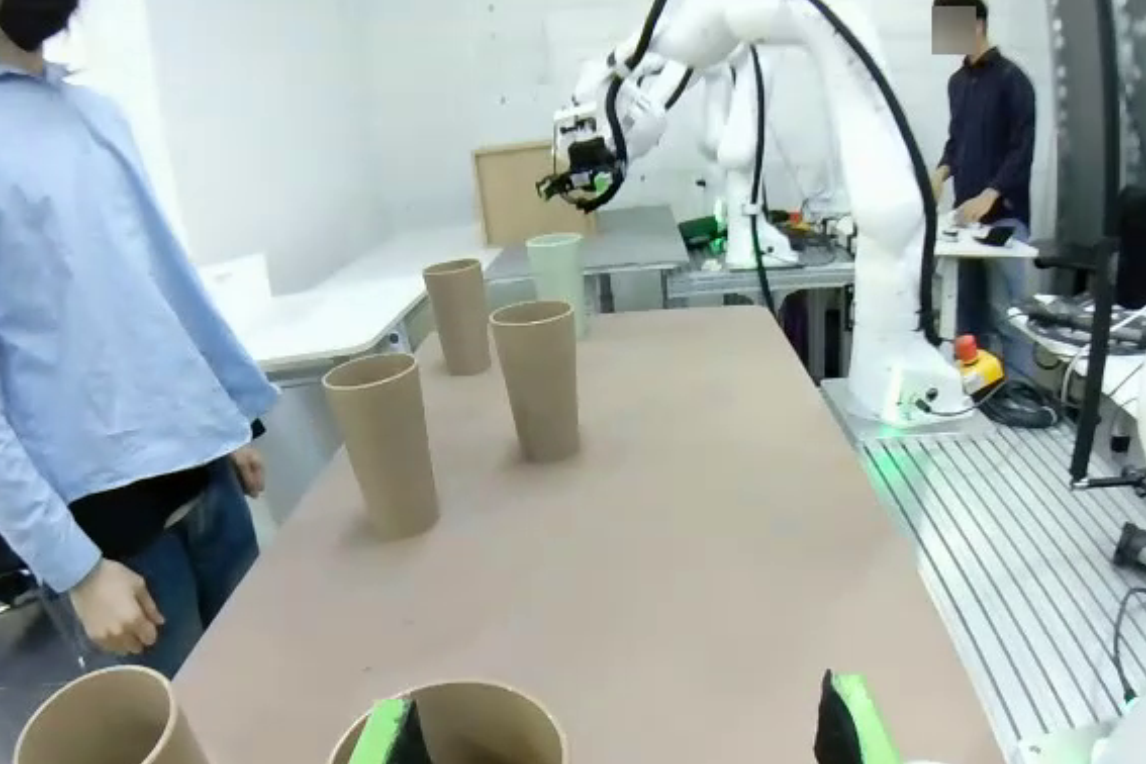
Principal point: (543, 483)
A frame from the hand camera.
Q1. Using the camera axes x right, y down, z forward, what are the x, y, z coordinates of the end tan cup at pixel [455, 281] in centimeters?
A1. (-12.6, -28.7, 99.7)

